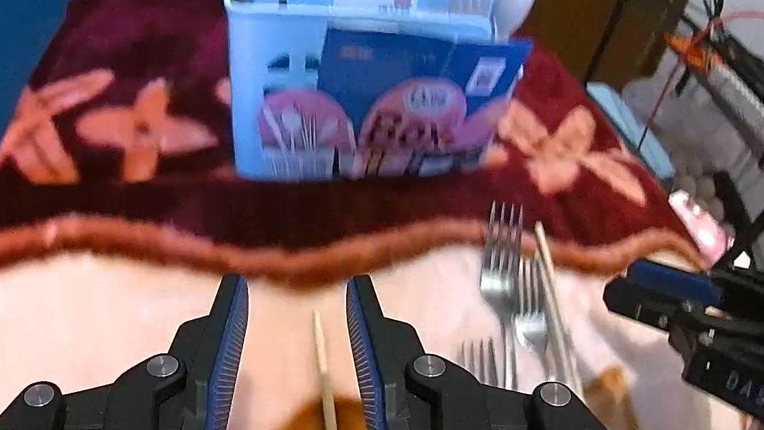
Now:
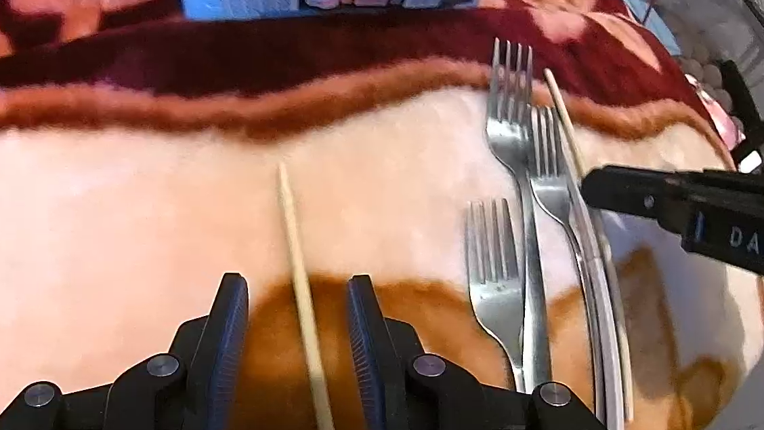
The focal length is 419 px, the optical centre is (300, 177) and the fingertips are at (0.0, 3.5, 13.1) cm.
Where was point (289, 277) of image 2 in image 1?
[319, 397]
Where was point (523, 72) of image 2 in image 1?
[514, 228]
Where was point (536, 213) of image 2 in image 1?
[517, 349]
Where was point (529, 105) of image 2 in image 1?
[518, 255]
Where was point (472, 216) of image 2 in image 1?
[463, 351]
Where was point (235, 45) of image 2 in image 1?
[280, 205]
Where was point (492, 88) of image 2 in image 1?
[487, 244]
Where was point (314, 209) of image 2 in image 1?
[340, 346]
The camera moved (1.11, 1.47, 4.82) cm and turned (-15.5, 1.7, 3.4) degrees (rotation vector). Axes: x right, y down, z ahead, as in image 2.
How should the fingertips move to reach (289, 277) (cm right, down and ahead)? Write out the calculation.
Same point in image 1: (319, 397)
Lens distortion: too large to triangulate
Estimated depth ≈ 14.4 cm
Right of the camera = (x - centre x) * depth / focal length = (289 - 300) * 14.4 / 419 = -0.4 cm
Down from the camera = (y - centre y) * depth / focal length = (277 - 177) * 14.4 / 419 = 3.4 cm
Offset = (right, down, depth) - fingertips = (-0.4, 3.4, 14.4) - (0.0, 3.5, 13.1) = (-0.4, -0.1, 1.3) cm
Between the fingers? maybe
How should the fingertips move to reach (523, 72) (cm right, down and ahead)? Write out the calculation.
Same point in image 1: (514, 228)
Lens distortion: too large to triangulate
Estimated depth ≈ 18.4 cm
Right of the camera ≈ 11.2 cm
Down from the camera ≈ -5.3 cm
Offset = (right, down, depth) - fingertips = (11.2, -5.3, 18.4) - (0.0, 3.5, 13.1) = (11.2, -8.8, 5.3) cm
Between the fingers? no
